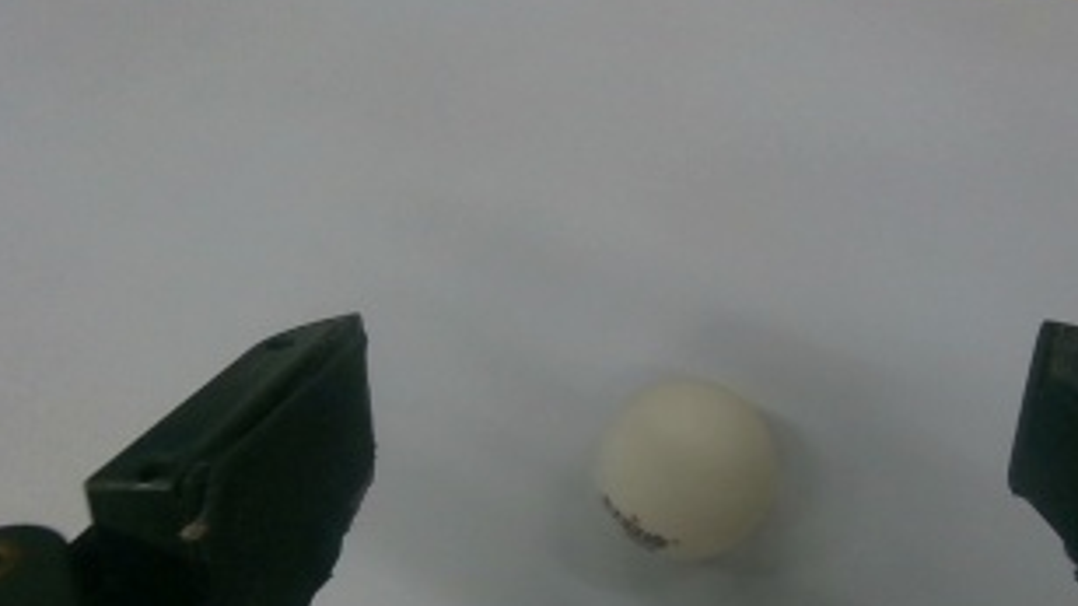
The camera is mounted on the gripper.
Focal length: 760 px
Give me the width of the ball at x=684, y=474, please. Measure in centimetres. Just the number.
3.7

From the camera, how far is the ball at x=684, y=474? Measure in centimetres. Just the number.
15.5

